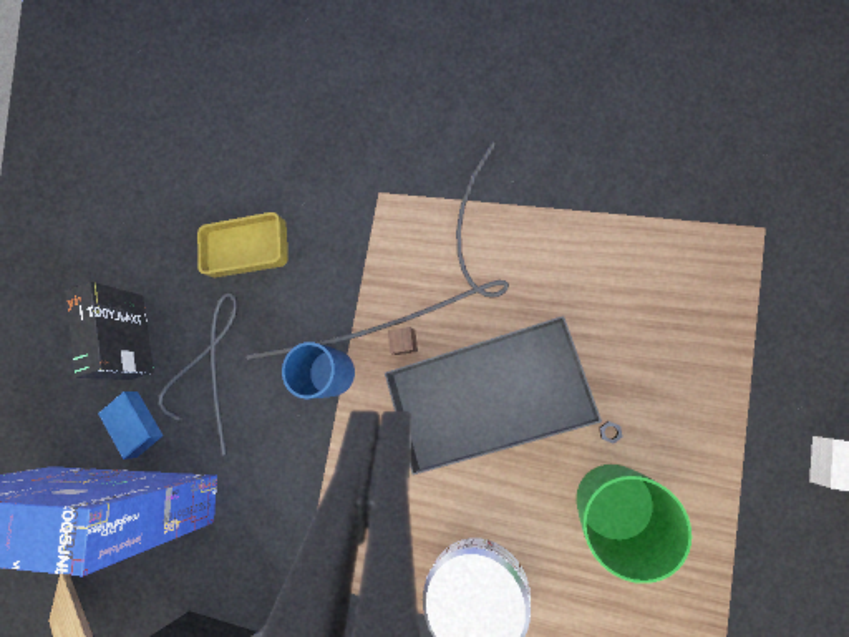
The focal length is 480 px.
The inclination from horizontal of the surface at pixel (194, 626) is 90°.
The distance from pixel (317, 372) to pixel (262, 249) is 144 mm.
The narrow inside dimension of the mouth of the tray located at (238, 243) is 47 mm.
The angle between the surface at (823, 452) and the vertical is 0°.
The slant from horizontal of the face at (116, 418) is 0°.
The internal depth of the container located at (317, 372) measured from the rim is 49 mm.
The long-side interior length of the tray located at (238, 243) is 86 mm.
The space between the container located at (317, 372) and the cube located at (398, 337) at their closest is 42 mm.
